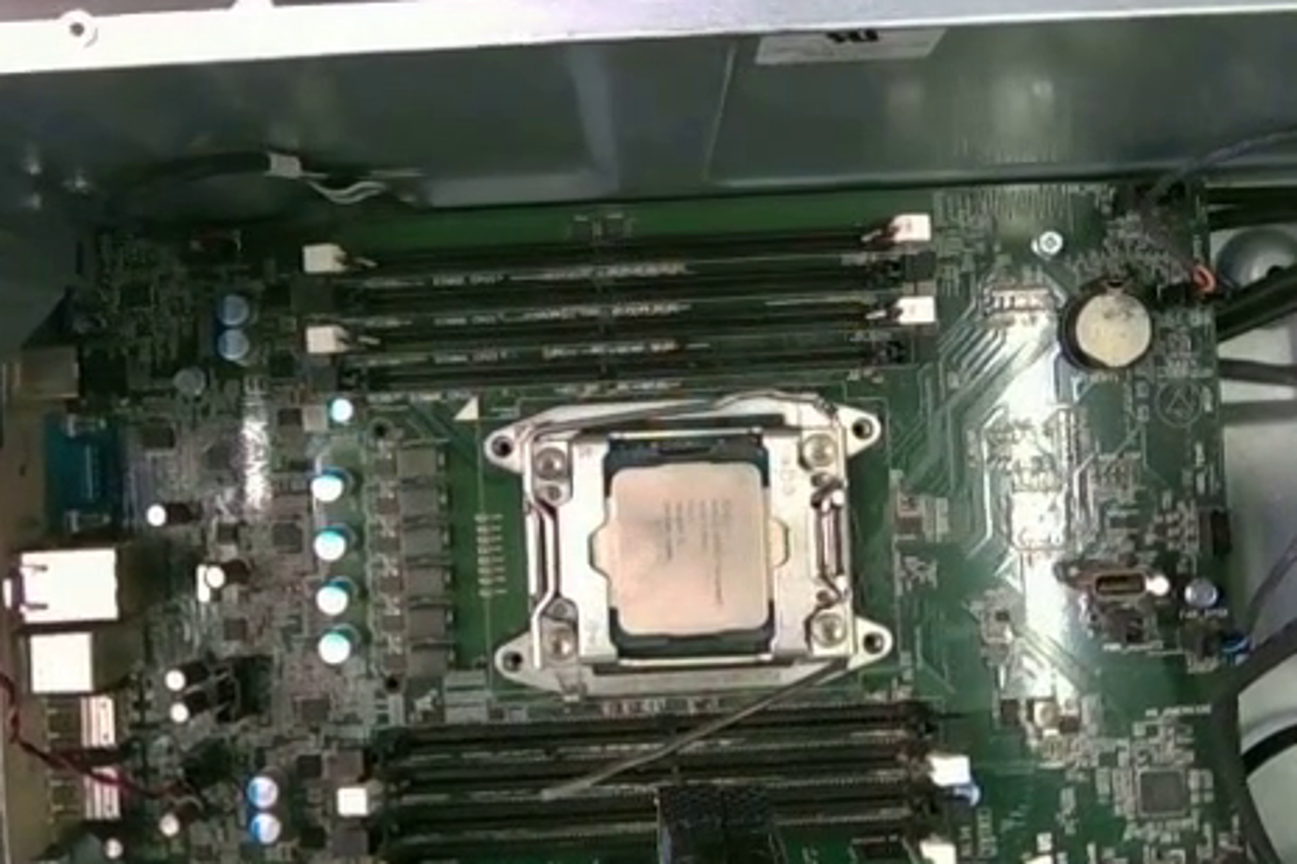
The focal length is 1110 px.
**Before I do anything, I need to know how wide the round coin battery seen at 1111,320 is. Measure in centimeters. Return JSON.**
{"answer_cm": 2.4}

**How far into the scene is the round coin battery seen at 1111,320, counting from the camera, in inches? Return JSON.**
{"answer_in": 11.3}

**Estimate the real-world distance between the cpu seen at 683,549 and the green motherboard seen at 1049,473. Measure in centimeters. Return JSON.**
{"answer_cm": 9.9}

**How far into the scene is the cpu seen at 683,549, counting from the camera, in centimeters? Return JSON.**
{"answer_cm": 28.3}

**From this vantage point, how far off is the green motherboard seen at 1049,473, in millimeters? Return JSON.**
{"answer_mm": 292}

